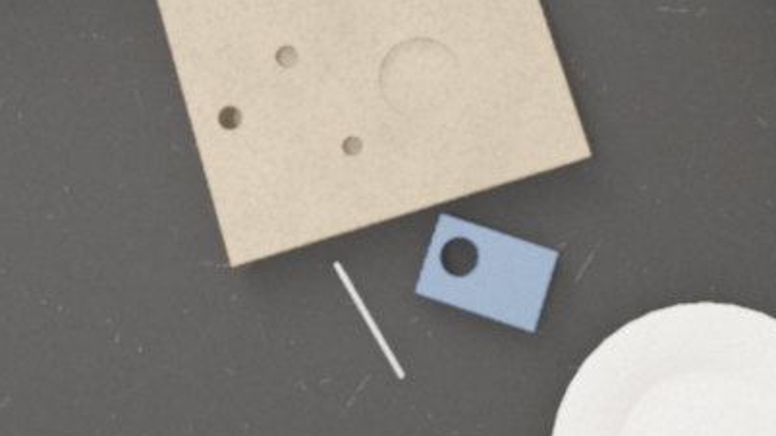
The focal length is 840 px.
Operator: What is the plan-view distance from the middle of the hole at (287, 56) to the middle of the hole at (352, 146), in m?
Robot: Approx. 0.064 meters.
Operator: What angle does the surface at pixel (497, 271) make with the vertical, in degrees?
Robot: Approx. 90°.
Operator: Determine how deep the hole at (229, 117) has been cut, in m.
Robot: Approx. 0.017 meters.
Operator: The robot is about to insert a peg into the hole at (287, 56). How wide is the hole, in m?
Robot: Approx. 0.013 meters.
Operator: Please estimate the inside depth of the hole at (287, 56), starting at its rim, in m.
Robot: Approx. 0.006 meters.
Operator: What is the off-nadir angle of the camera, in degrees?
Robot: Approx. 2°.
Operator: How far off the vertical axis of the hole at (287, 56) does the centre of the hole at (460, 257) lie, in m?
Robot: Approx. 0.150 meters.
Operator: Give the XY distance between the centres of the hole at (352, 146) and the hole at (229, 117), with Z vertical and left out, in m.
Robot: Approx. 0.071 meters.
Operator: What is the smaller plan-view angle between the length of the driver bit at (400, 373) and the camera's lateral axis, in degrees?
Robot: Approx. 59°.
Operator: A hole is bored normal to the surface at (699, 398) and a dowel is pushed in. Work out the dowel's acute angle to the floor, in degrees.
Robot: Approx. 90°.
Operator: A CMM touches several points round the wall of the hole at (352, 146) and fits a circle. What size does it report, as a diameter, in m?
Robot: Approx. 0.012 meters.
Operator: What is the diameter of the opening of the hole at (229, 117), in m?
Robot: Approx. 0.014 meters.
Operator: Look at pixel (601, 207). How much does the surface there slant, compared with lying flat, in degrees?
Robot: Approx. 0°.
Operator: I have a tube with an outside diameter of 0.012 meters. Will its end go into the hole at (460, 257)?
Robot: Yes.
